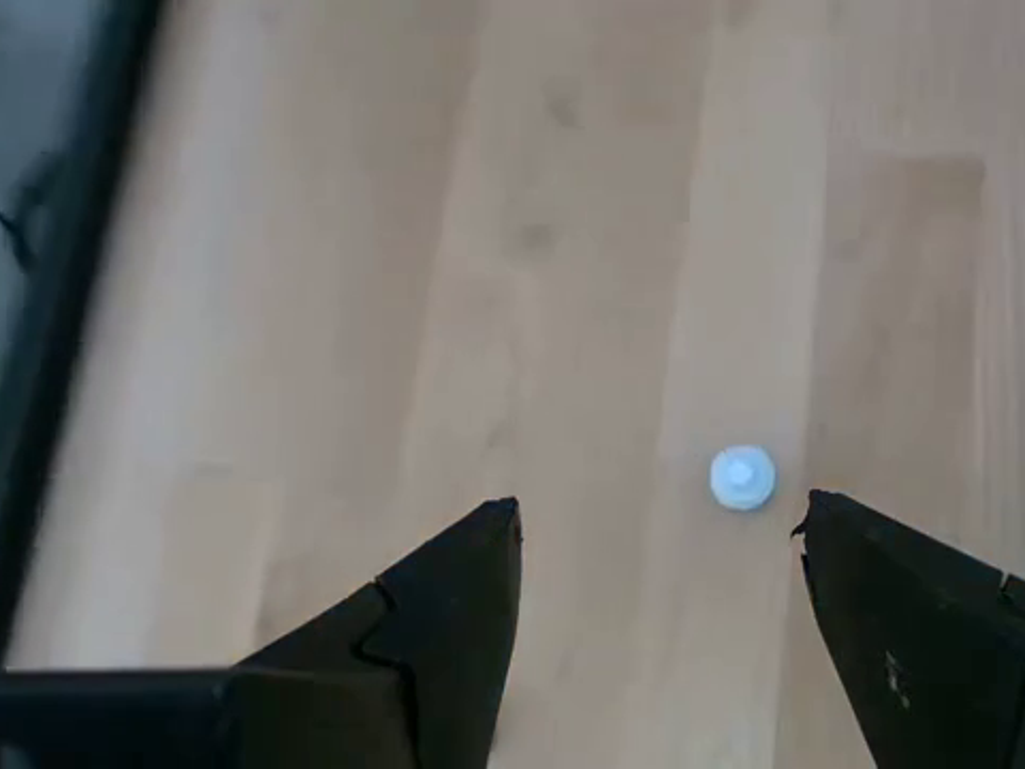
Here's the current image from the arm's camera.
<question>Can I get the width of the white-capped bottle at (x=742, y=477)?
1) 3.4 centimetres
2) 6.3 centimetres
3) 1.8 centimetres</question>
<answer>3)</answer>
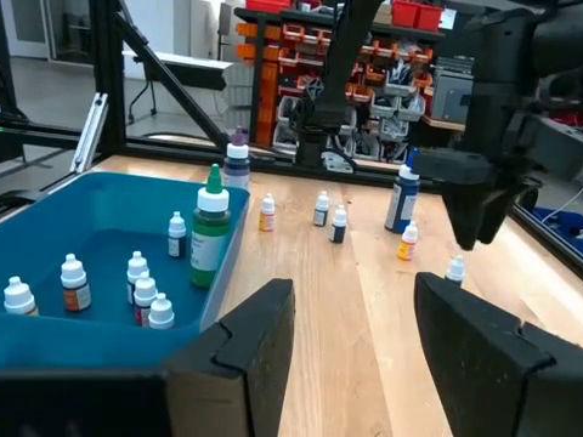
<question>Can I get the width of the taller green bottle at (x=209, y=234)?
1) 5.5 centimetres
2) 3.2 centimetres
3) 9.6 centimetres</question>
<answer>2)</answer>
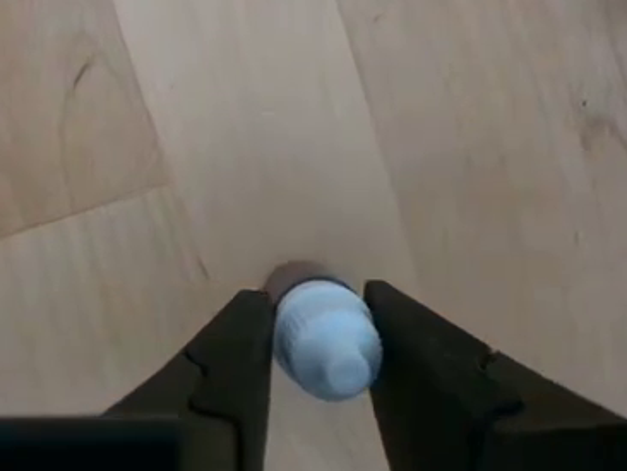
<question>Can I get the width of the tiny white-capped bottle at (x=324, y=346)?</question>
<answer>1.6 centimetres.</answer>
